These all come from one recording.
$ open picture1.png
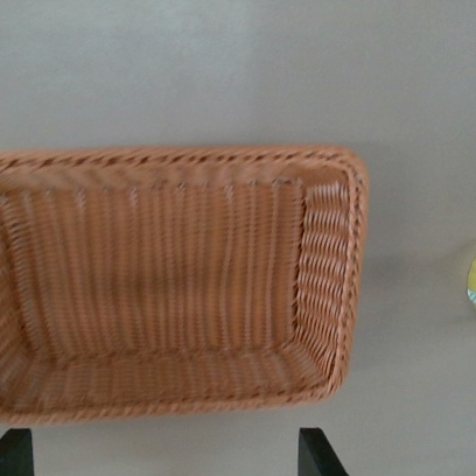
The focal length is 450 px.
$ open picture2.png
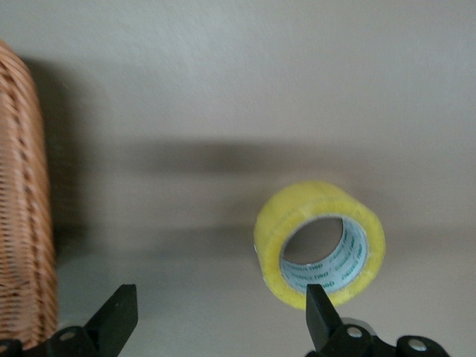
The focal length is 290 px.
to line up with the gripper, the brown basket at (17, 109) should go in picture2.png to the right.
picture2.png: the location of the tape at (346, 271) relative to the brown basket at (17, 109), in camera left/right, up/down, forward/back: 23.3 centimeters right, 12.7 centimeters down and 9.5 centimeters forward
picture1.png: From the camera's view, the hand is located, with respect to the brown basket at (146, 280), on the right.
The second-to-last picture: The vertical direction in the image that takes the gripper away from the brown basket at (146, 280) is down.
